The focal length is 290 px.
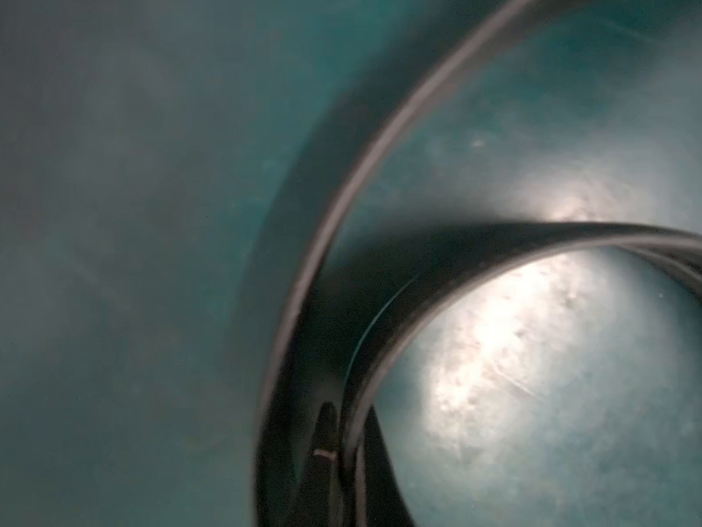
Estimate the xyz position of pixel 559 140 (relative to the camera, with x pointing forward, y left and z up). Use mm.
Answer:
(94, -65, 36)

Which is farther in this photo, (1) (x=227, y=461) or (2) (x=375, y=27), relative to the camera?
(1) (x=227, y=461)

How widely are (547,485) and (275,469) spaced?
0.320 feet

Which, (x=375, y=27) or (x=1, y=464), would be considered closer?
(x=375, y=27)

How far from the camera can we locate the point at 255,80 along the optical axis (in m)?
0.094

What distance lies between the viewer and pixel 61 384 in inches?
4.40

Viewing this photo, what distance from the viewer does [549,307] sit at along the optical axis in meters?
0.101

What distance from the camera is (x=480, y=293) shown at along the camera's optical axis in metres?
0.102

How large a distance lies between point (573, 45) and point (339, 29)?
0.071 meters

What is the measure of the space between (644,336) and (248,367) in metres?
0.134

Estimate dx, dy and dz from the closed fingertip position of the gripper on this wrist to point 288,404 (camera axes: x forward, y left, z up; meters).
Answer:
(0.011, 0.019, 0.001)

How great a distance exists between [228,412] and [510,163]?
12.8 centimetres

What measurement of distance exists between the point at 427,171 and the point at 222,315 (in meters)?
0.085

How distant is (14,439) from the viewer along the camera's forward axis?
11.6 centimetres

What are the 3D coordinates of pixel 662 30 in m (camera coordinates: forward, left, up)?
(0.089, -0.091, 0.064)

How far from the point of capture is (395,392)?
0.351 ft

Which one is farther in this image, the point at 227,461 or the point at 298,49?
the point at 227,461

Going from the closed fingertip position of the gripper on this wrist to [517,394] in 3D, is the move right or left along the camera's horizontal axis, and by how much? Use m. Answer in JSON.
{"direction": "right", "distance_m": 0.062}

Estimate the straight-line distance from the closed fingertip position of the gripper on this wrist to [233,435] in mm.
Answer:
45

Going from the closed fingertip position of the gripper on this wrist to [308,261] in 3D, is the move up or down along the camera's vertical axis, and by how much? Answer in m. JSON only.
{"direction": "up", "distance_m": 0.049}

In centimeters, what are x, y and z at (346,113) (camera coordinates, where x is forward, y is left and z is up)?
(9.5, 0.2, 4.5)

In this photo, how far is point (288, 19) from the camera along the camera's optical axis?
0.300 ft

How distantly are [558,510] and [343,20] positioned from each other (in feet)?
0.568

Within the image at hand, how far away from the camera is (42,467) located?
11.7 cm

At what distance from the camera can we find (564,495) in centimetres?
11.0
